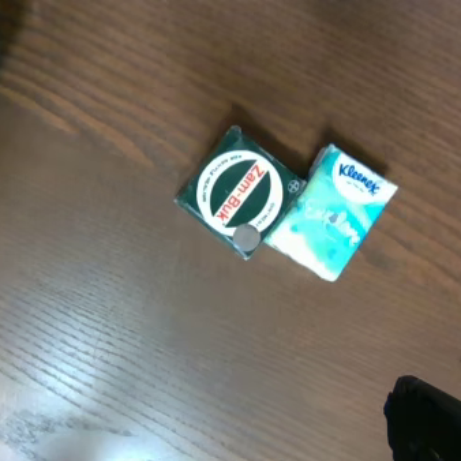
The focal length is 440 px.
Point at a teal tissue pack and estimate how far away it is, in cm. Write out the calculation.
Location: (319, 233)
Edge pixels: (300, 263), (362, 165)
Size in pixels = sqrt((362 - 300)^2 + (263 - 165)^2) = 116 px
Actual size ≈ 7.3 cm
Depth = focal length * actual size / size in pixels = 440 * 7.3 / 116 = 27.7 cm
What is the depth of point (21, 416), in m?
0.32
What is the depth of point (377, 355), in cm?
31.5
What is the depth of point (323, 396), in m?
0.32
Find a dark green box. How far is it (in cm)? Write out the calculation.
Location: (243, 188)
Edge pixels: (210, 230), (271, 155)
Size in pixels = sqrt((271 - 210)^2 + (230 - 155)^2) = 97 px
Actual size ≈ 6.2 cm
Depth = focal length * actual size / size in pixels = 440 * 6.2 / 97 = 28.1 cm
